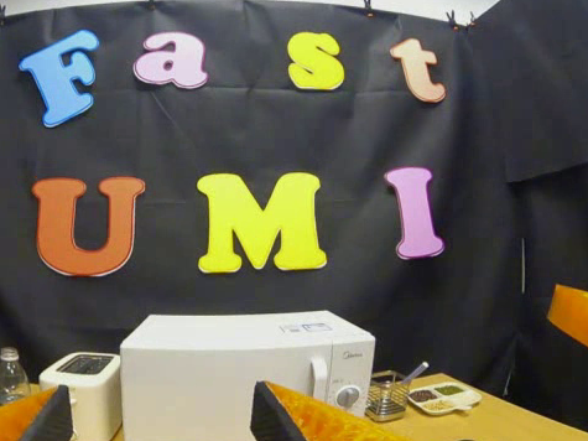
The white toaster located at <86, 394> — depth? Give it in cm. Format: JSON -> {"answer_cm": 50.4}
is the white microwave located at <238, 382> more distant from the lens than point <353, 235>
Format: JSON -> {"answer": false}
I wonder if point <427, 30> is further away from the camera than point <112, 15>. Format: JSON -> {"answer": true}
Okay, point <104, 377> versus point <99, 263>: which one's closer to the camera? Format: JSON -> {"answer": "point <104, 377>"}
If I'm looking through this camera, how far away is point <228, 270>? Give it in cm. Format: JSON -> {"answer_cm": 100.2}
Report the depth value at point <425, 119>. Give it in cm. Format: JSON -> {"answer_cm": 121.2}
